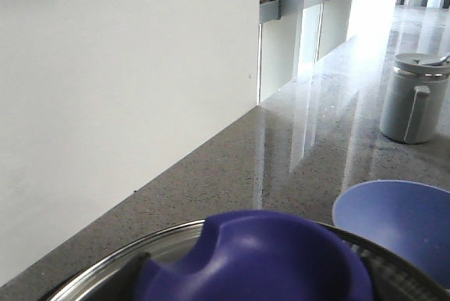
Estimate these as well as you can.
(1) Teleop here — fingers closer to the light blue bowl at <439, 231> or the blue saddle-shaped lid knob?
Solution: the blue saddle-shaped lid knob
